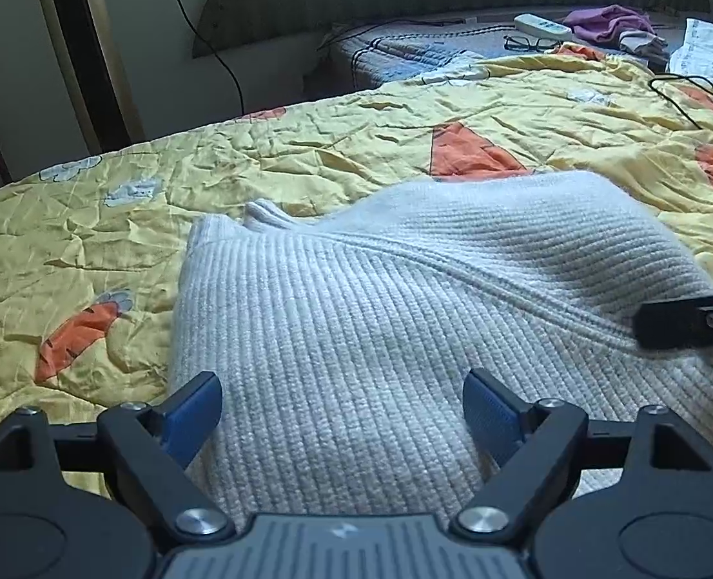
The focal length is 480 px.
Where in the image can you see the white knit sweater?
[349, 299]

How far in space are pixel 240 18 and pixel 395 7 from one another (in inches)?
18.17

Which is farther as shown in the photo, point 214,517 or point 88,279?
point 88,279

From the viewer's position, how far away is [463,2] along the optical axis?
129.6 cm

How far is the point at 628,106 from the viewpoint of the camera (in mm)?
506

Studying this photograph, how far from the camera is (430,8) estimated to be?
1284 millimetres

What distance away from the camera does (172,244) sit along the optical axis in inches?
14.96

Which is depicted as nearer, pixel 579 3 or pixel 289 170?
pixel 289 170

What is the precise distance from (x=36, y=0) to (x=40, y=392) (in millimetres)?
1344

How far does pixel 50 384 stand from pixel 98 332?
52mm

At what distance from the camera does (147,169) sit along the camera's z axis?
524mm

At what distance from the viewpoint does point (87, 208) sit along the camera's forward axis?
466 mm

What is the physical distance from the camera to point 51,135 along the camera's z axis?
1.224 m

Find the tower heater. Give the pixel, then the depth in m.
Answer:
(75,9), 0.694 m

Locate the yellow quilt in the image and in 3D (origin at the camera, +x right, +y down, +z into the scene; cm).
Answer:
(45, 222), at (-35.1, -7.2, 46.0)

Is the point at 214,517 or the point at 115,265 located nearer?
the point at 214,517

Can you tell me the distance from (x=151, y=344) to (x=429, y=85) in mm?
540

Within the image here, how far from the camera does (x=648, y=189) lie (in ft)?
1.149

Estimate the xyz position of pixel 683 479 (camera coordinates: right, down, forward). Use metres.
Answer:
(0.054, 0.032, 0.062)

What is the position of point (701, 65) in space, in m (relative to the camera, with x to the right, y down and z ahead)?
(0.650, -0.405, 0.657)
